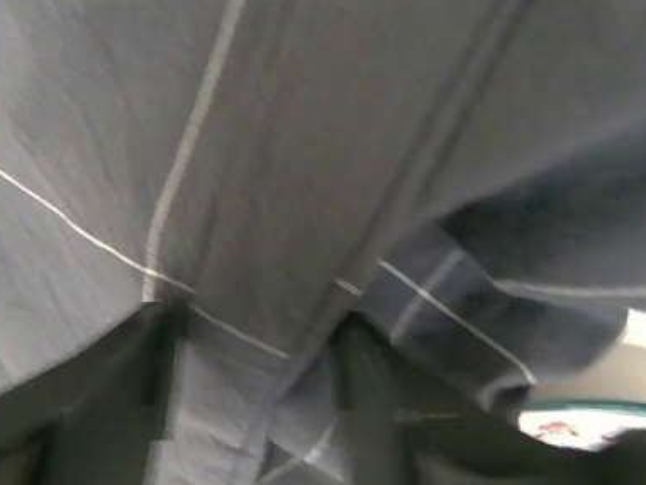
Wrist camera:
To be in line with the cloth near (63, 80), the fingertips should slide 0.039 meters left.
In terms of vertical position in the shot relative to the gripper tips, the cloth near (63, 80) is further up.
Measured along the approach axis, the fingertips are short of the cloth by 0.034 meters.
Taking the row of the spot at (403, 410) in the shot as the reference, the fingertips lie above it.
